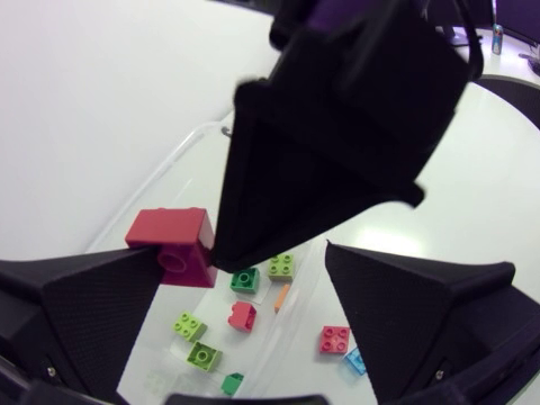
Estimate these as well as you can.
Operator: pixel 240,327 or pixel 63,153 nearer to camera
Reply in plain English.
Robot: Of pixel 240,327 and pixel 63,153, the camera is closer to pixel 240,327.
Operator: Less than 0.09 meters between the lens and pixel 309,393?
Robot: no
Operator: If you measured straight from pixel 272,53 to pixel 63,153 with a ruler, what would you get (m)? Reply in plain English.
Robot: Pixel 63,153 lies at a distance from pixel 272,53 of about 0.720 meters.
